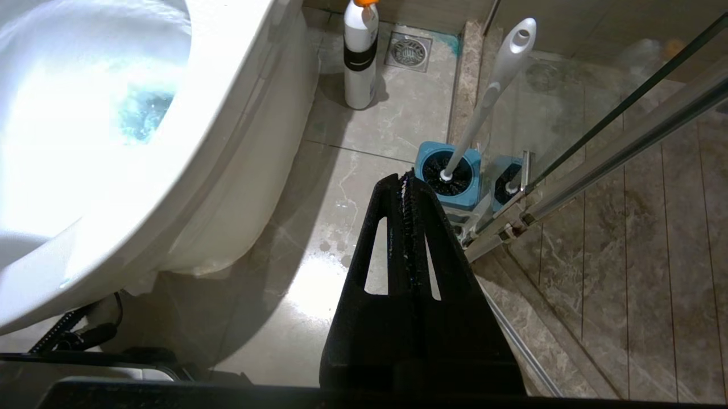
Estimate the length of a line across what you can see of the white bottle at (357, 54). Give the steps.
Actual size ≈ 5.7 cm
Endpoints: (344, 54), (376, 54)
Apparent size = 376 - 344 = 32 px
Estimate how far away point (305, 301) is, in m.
0.672
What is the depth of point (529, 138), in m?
0.406
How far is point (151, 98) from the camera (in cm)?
55.2
